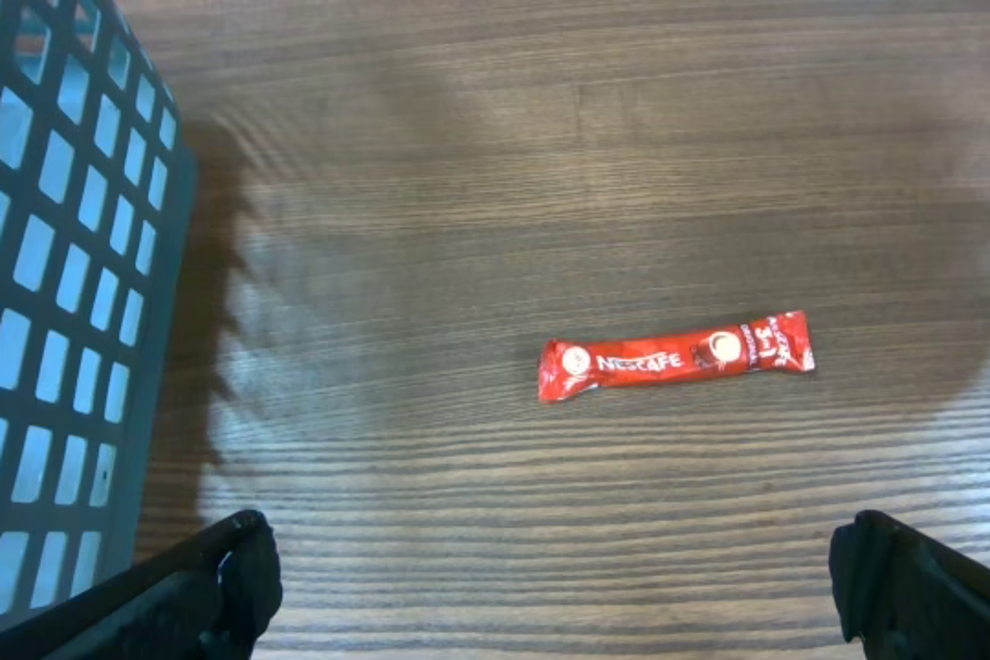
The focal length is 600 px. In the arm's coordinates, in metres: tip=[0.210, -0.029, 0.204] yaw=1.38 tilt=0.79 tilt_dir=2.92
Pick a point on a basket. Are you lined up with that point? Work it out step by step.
Basket: pixel (83, 156)
Spot straight below the gripper: (546, 539)
Offset right in the picture ≈ -0.193 m
Offset up in the picture ≈ 0.146 m
Picture right, in the arm's axes = (cos(yaw), sin(yaw)) = (cos(1.38), sin(1.38)) = (0.190, 0.982)
Picture up, in the arm's axes = (-sin(yaw), cos(yaw)) = (-0.982, 0.190)
Move = offset right × picture right + offset up × picture up = -0.193 × (0.190, 0.982) + 0.146 × (-0.982, 0.190) = (-0.180, -0.162) m
New position = tip + move = (0.210, -0.029) + (-0.180, -0.162) = (0.030, -0.191) m
Distance to move = √((-0.180)² + (-0.162)²) = 0.242 m
Lined up (within 0.02 m)? 0.242 ≥ 0.02, so no
